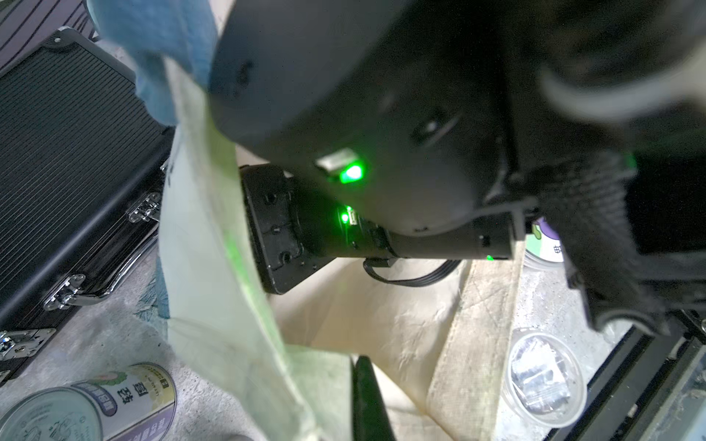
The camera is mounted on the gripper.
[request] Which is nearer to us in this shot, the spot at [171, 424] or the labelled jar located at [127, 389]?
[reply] The labelled jar located at [127, 389]
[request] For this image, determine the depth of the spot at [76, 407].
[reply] 167 millimetres
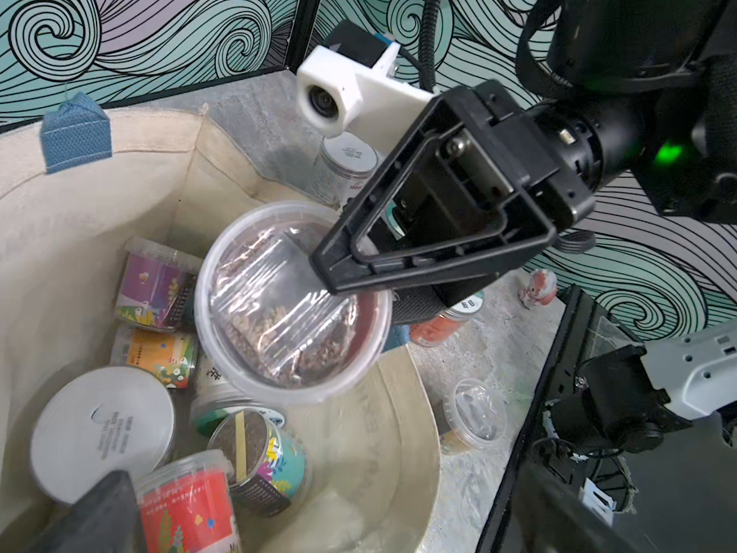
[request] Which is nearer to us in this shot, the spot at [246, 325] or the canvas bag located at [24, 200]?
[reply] The spot at [246, 325]
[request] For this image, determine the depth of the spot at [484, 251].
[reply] 144 millimetres
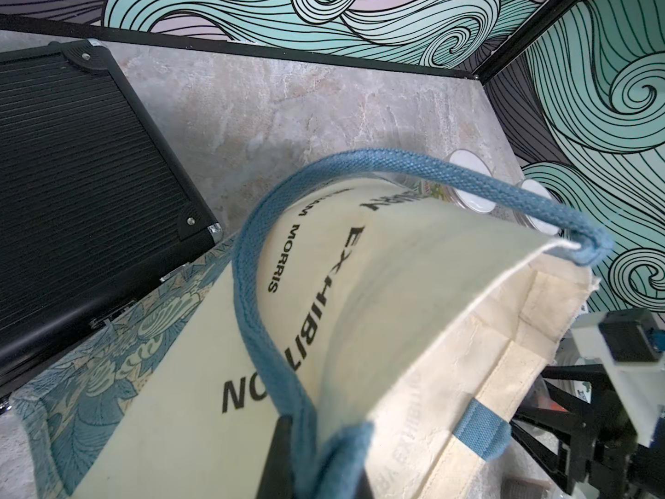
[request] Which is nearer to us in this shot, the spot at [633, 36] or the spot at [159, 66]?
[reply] The spot at [159, 66]
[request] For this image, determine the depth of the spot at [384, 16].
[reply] 515 millimetres
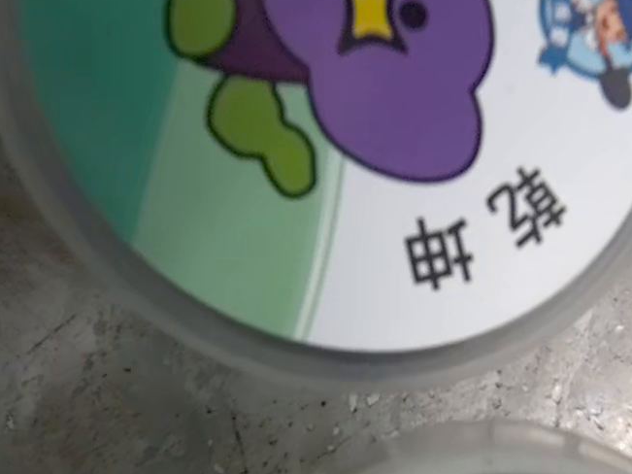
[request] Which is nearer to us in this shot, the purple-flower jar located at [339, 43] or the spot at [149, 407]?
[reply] The purple-flower jar located at [339, 43]
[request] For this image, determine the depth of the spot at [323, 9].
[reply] 94 millimetres
